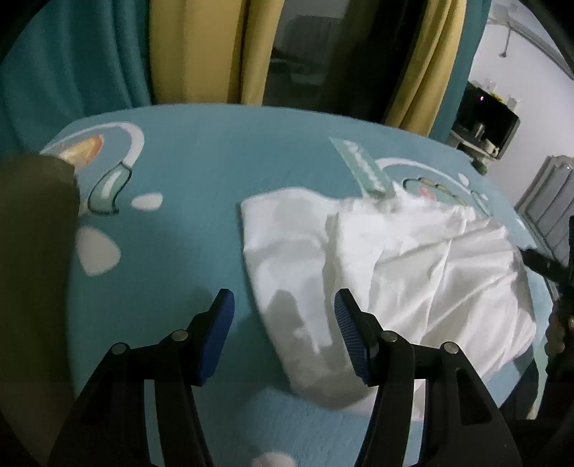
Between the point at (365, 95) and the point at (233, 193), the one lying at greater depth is the point at (365, 95).
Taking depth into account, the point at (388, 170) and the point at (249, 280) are 27.8 cm apart.
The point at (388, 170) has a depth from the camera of 31.4 cm.
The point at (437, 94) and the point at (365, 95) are 39.3 cm apart.
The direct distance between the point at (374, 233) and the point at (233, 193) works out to 14.5 cm.
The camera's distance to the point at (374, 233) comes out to 20.5 cm.
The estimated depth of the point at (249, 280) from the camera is 16.0 cm.
